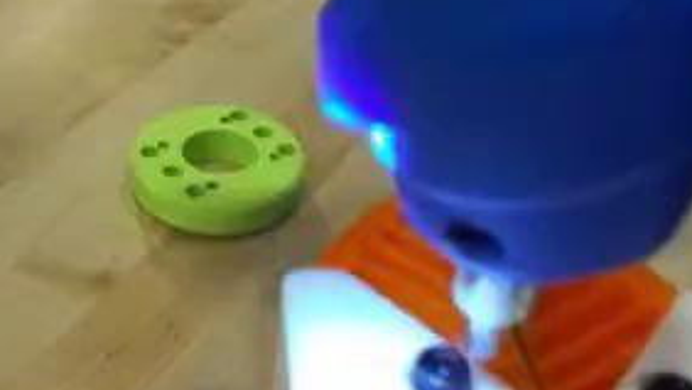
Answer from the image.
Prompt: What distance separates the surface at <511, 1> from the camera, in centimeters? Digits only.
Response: 8.0

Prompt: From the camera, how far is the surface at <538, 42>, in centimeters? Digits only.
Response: 8.1

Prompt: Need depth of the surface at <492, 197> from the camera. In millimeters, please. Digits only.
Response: 94

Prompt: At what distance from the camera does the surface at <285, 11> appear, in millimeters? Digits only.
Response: 615

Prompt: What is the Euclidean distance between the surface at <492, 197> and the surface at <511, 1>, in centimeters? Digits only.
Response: 2.3

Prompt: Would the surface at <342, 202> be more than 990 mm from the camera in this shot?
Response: No.

